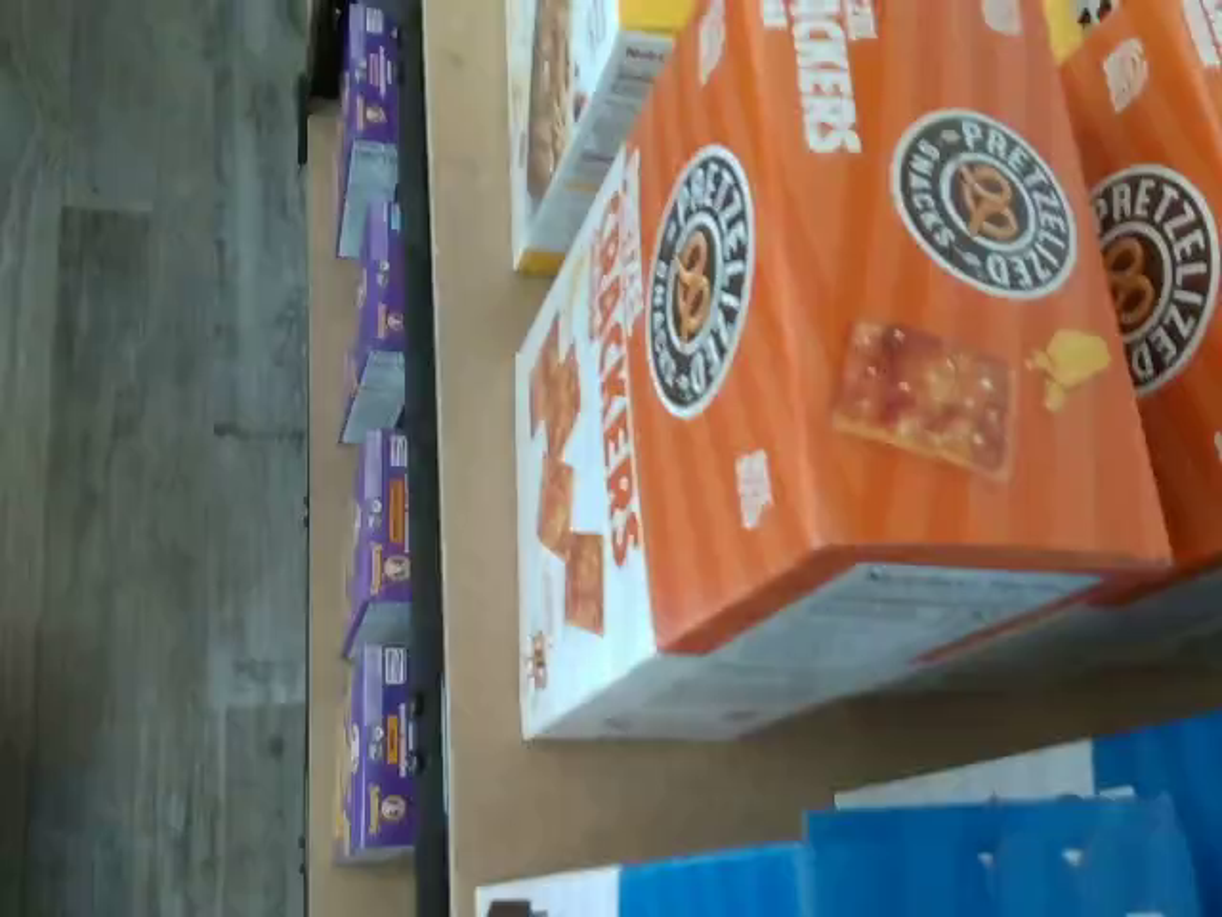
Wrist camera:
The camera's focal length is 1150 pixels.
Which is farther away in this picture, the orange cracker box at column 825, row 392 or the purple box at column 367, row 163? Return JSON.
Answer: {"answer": "purple box"}
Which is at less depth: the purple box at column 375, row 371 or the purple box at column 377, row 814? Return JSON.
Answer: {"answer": "purple box at column 377, row 814"}
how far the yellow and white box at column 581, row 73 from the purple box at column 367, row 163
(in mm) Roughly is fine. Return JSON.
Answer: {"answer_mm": 689}
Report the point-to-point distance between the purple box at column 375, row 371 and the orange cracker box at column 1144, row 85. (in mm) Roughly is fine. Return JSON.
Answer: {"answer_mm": 736}
